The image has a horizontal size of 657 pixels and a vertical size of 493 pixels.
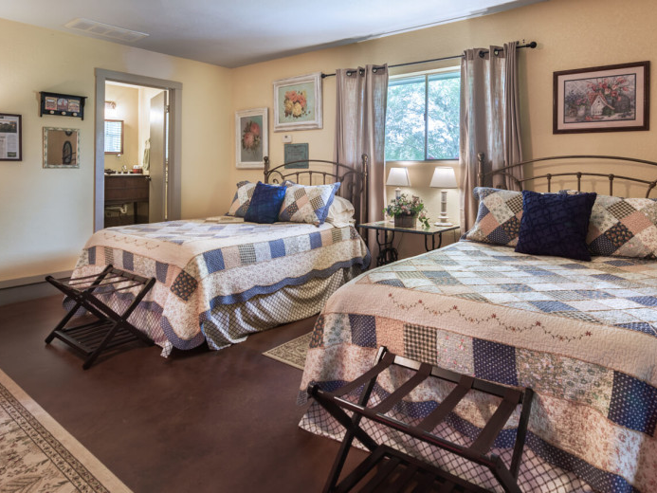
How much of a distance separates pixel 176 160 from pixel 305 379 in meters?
4.12

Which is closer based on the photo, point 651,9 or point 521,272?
point 521,272

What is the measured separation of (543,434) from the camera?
1543 mm

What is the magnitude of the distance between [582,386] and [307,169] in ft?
13.4

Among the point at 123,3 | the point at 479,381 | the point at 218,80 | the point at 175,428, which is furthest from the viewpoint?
the point at 218,80

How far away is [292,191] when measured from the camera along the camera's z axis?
14.0 ft

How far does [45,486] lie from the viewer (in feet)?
5.49

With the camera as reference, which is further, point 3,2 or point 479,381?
point 3,2

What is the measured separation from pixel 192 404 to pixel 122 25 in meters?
3.62

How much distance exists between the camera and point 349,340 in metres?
2.04

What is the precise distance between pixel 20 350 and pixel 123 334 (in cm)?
61

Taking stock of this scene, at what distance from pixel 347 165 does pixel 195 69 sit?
240 cm

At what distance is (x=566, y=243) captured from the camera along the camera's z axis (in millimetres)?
2620

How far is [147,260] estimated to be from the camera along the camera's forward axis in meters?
3.18

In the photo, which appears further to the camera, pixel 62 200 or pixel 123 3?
pixel 62 200

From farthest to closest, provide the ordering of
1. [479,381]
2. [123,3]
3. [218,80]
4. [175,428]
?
[218,80], [123,3], [175,428], [479,381]

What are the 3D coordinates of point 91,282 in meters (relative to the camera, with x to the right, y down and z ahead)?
(-1.76, 0.26, 3.43)

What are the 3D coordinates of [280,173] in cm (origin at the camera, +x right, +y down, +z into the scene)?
(-57, -87, 543)

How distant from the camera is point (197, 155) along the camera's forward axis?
566 cm

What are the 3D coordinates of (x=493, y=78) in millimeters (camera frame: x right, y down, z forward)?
(1339, -1366, 3697)

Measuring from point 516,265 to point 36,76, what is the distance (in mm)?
4561

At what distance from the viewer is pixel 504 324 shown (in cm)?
164

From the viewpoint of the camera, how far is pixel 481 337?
1664 mm
